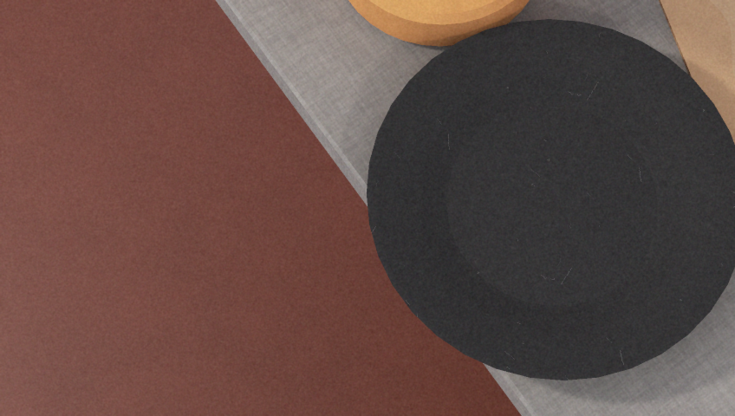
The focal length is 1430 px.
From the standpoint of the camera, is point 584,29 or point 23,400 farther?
point 23,400

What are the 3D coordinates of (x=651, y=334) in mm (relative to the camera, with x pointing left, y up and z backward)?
(-137, -61, -692)

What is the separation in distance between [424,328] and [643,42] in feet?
2.791

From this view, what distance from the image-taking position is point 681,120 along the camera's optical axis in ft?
2.389

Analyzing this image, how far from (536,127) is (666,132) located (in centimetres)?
6.6

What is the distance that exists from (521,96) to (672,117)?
0.254 ft

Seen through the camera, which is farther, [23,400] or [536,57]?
[23,400]

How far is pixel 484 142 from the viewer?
737 mm

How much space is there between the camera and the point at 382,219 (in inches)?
27.91

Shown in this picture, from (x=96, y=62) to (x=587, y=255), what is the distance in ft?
3.414

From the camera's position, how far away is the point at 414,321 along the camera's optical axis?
1556 mm

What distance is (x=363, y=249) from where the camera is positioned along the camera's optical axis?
1.581 meters

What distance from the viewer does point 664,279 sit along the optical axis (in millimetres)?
708

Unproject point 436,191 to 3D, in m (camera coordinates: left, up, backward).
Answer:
(-0.035, 0.009, -0.727)

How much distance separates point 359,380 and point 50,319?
1.126 feet

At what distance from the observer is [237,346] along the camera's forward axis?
154.9cm

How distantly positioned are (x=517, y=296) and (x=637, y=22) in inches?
6.55

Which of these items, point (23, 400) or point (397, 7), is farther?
point (23, 400)

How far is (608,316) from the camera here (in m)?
0.704

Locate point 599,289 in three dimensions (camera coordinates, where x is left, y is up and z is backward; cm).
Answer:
(-11.6, -4.1, -71.3)

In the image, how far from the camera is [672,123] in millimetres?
730
